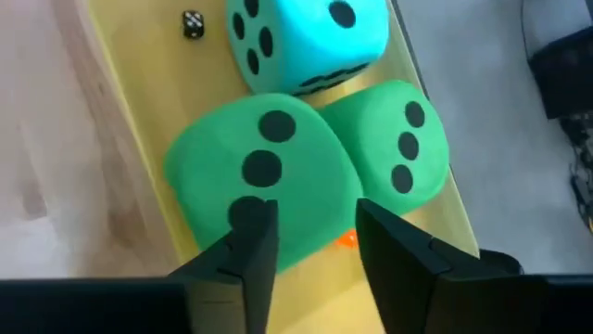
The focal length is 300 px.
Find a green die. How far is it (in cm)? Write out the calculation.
Position in the image: (258, 153)
Endpoints: (188, 222), (339, 141)
Size in the image = √((339 − 188)² + (222 − 141)²) = 171 px
Physical size ≈ 7.9 cm
Depth = focal length × physical size ÷ size in the image = 300 × 7.9 ÷ 171 = 13.9 cm
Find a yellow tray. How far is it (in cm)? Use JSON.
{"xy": [176, 78], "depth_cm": 20.8}
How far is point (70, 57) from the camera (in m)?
0.182
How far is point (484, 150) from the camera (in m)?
1.802
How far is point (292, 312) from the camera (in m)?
0.222
